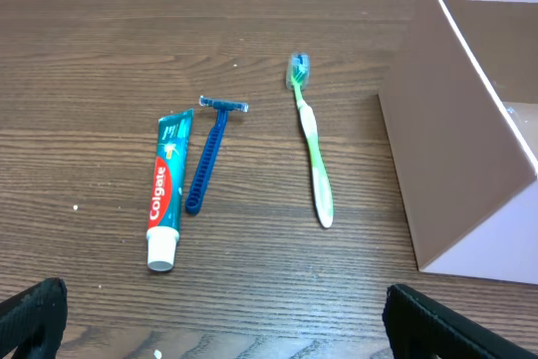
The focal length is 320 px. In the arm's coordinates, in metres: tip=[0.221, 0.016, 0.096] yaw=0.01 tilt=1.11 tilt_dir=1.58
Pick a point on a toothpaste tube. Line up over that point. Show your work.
Toothpaste tube: pixel (174, 125)
Where the gripper would land: (226, 356)
Offset right in the image ≈ -0.045 m
Offset up in the image ≈ 0.166 m
Image right, in the arm's axes = (cos(yaw), sin(yaw)) = (cos(0.01), sin(0.01)) = (1.000, 0.010)
Image up, in the arm's axes = (-sin(yaw), cos(yaw)) = (-0.010, 1.000)
Move = offset right × image right + offset up × image up = -0.045 × (1.000, 0.010) + 0.166 × (-0.010, 1.000) = (-0.047, 0.166) m
Goal = tip + move = (0.221, 0.016) + (-0.047, 0.166) = (0.174, 0.182) m
Distance to move = √((-0.047)² + 0.166²) = 0.173 m
Lined up before the move (within 0.02 m)? 0.173 ≥ 0.02, so no
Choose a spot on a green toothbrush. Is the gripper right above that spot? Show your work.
Green toothbrush: pixel (297, 80)
Where the gripper would land: (226, 356)
Offset right in the image ≈ 0.064 m
Offset up in the image ≈ 0.234 m
Image right, in the arm's axes = (cos(yaw), sin(yaw)) = (cos(0.01), sin(0.01)) = (1.000, 0.010)
Image up, in the arm's axes = (-sin(yaw), cos(yaw)) = (-0.010, 1.000)
Move = offset right × image right + offset up × image up = 0.064 × (1.000, 0.010) + 0.234 × (-0.010, 1.000) = (0.062, 0.235) m
Goal = tip + move = (0.221, 0.016) + (0.062, 0.235) = (0.283, 0.251) m
Distance to move = √(0.062² + 0.235²) = 0.243 m
Lined up (within 0.02 m)? 0.243 ≥ 0.02, so no
